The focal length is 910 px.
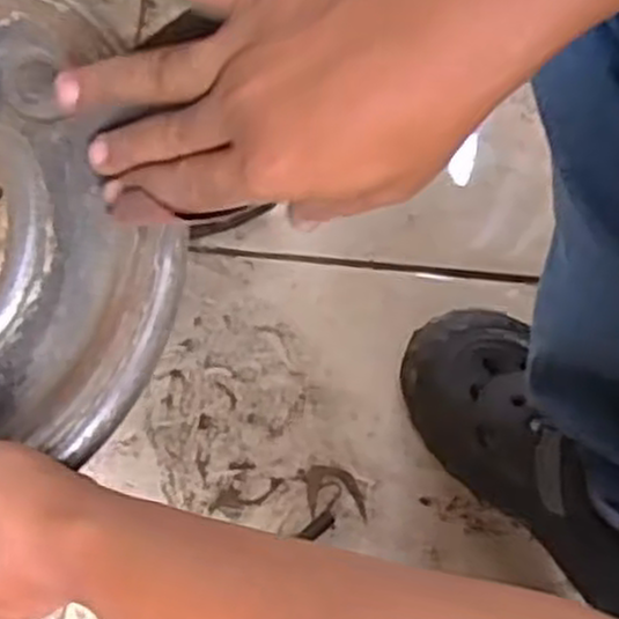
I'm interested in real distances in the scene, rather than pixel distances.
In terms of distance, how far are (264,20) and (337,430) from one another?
39.8 centimetres

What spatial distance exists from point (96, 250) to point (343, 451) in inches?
12.38

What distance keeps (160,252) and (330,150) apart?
96mm

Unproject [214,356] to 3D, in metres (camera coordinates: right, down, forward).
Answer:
(-0.071, 0.036, 0.675)

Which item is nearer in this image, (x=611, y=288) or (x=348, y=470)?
(x=611, y=288)

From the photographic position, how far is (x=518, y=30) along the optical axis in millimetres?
276

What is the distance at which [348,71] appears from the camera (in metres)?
0.291

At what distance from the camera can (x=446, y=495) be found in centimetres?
64.8

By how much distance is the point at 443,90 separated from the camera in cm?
28.7

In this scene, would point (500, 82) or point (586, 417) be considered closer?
point (500, 82)

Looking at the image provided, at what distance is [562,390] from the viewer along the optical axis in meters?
0.527

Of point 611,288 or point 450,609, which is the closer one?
point 450,609

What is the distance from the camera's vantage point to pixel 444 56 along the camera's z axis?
0.282 meters

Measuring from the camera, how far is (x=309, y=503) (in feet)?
2.091

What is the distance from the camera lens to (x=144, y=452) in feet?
2.111

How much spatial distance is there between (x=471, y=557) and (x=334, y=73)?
1.413ft

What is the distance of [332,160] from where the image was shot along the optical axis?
30.2cm

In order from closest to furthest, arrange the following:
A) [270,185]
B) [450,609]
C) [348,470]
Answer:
[450,609]
[270,185]
[348,470]

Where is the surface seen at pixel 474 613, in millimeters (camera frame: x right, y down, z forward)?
(42, 78, 237)

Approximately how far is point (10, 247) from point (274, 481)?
32.3 centimetres

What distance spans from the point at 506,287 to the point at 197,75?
0.433 metres

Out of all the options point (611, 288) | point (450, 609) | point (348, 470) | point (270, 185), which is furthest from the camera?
point (348, 470)

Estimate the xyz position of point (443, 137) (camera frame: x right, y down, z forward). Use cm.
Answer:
(4.0, -5.3, 29.5)
